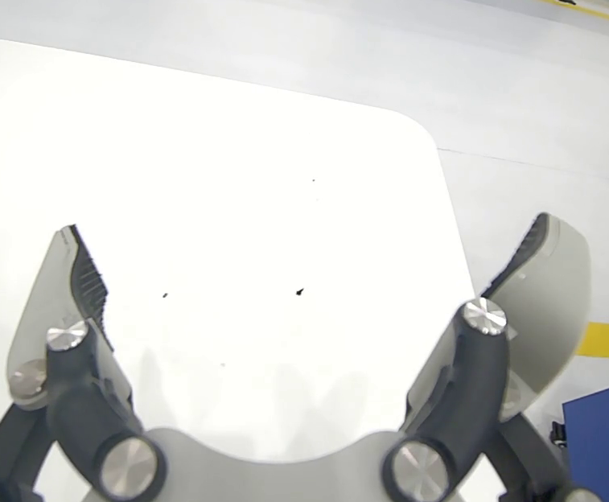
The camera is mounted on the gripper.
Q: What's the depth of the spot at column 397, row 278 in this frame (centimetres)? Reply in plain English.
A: Roughly 30.9 centimetres from the viewpoint.
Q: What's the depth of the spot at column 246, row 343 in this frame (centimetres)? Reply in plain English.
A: Roughly 25.8 centimetres from the viewpoint.
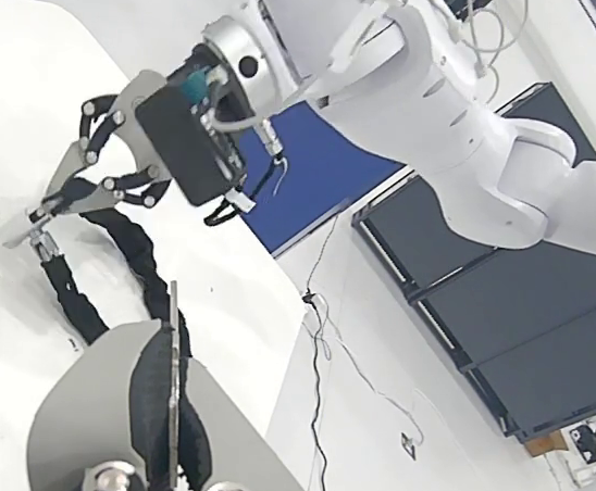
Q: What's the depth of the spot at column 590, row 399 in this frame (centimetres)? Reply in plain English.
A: Roughly 451.0 centimetres from the viewpoint.
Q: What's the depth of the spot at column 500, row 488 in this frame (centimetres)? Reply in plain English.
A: Roughly 375.2 centimetres from the viewpoint.
